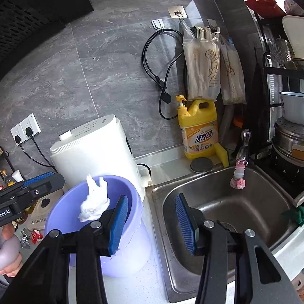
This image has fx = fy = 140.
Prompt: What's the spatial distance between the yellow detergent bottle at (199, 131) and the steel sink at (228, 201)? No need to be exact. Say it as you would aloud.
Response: twenty-nine centimetres

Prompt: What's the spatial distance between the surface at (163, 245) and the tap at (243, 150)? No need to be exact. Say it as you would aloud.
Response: thirty-two centimetres

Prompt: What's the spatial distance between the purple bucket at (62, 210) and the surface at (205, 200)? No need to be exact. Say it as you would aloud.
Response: forty-six centimetres

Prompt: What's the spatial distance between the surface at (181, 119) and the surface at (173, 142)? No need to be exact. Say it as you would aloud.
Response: thirteen centimetres

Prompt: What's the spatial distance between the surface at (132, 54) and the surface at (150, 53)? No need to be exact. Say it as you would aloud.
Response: six centimetres

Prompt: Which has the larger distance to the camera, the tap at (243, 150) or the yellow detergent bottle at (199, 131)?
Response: the yellow detergent bottle

